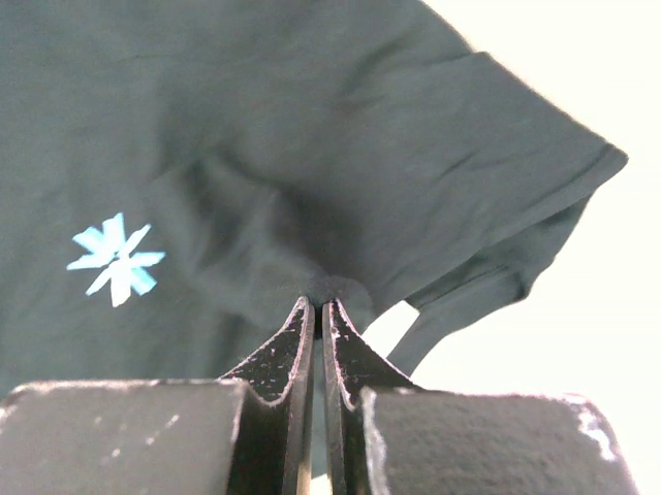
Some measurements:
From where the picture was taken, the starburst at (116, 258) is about 25.3 cm away.
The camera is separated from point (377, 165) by 23.7 cm.
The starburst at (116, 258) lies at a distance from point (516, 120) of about 25.5 cm.
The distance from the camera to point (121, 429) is 3.1 cm.
